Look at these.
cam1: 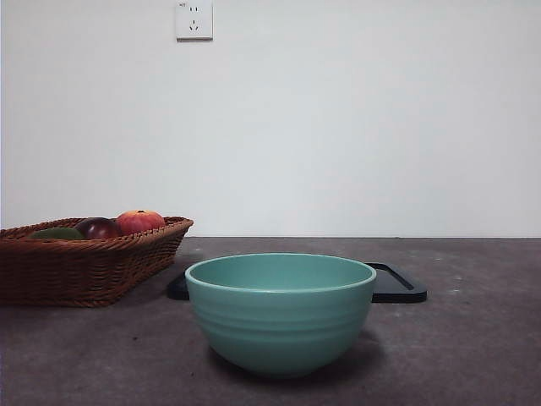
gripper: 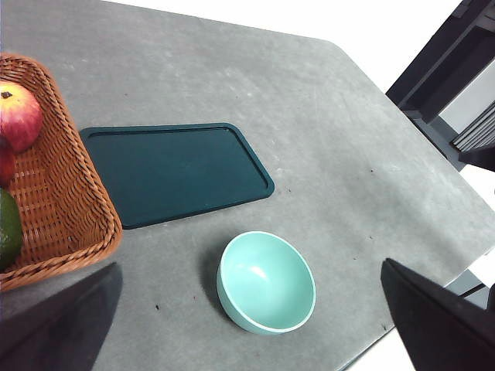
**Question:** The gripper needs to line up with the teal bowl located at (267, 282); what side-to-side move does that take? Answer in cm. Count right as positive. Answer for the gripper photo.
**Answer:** 1.6

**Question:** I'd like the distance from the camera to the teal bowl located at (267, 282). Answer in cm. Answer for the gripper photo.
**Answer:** 44.5

